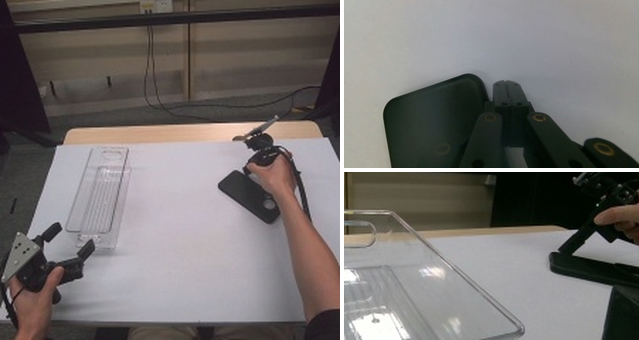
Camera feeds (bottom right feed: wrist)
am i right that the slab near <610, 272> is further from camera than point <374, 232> yes
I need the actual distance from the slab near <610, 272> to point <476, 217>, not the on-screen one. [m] 1.675 m
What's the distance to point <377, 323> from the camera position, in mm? 252 mm
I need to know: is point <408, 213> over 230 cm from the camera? no
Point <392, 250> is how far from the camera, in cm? 33.3 cm
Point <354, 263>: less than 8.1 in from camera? no
